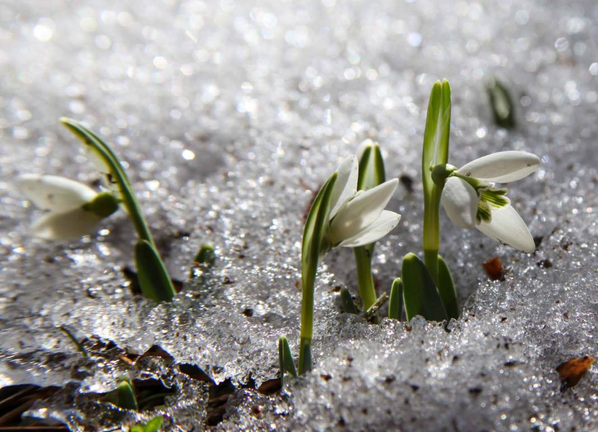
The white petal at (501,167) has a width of 0.3 inches.
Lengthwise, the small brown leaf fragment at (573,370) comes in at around 0.4 inches.
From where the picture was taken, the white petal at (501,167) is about 8.4 inches away.
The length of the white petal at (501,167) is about 0.8 inches.
